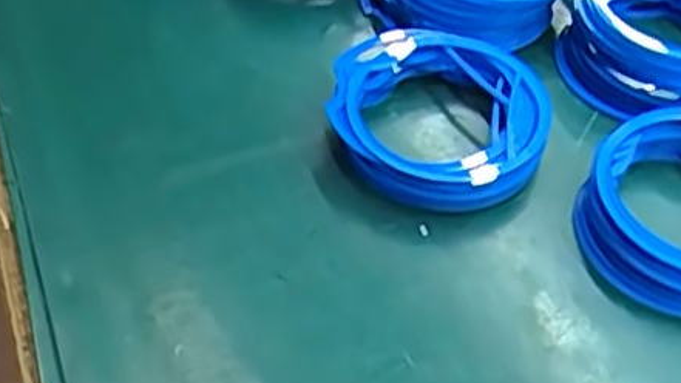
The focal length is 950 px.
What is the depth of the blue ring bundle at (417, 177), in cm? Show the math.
Edges: (326, 114), (552, 114)
Actual span: about 10.9 cm
Span in the image = 552 - 326 = 226 px
Depth = focal length * actual span / span in the image = 950 * 10.9 / 226 = 45.8 cm
